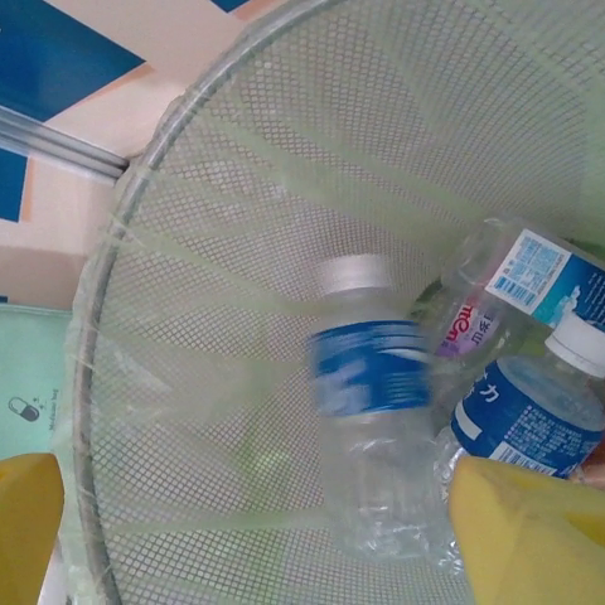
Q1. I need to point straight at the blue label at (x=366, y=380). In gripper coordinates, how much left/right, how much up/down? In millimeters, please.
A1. right: 59, then down: 83

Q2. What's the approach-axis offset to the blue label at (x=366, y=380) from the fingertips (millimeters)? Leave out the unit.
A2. 149

